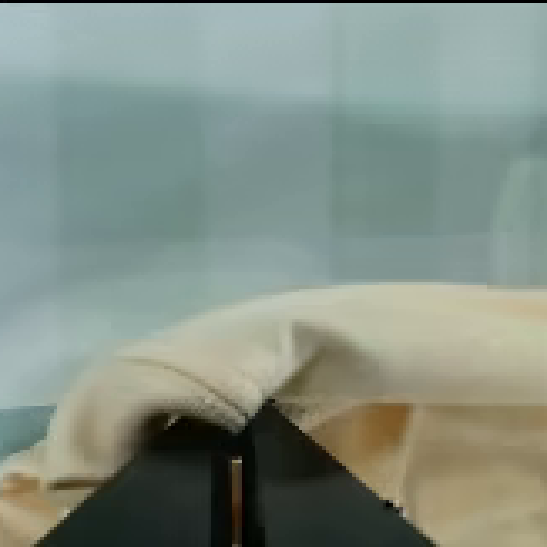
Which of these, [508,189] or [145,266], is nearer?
[145,266]

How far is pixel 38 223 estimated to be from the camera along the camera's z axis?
0.194 meters

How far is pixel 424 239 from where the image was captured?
0.252 m

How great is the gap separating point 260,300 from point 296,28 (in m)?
0.076

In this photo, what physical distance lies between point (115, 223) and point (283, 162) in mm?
52

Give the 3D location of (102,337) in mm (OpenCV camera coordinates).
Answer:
(-43, 16, 203)

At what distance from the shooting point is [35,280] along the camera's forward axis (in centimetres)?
19.4

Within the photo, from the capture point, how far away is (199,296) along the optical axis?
0.707 ft

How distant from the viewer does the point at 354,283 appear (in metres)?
0.238

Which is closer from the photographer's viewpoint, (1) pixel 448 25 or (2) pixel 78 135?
(2) pixel 78 135

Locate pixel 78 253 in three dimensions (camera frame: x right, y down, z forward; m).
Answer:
(-0.048, -0.005, 0.199)

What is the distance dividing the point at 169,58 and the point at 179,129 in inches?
0.71

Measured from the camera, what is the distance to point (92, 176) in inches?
7.87

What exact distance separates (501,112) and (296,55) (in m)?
0.078

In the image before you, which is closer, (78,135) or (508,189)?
(78,135)

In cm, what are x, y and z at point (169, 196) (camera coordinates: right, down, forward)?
(-2.7, -2.0, 21.0)

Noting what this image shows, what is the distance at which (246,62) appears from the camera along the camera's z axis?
219mm

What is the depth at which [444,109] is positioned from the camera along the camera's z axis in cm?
25.3

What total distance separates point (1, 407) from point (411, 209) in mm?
133

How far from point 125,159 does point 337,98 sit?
67 mm

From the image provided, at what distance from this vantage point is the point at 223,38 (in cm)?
21.5
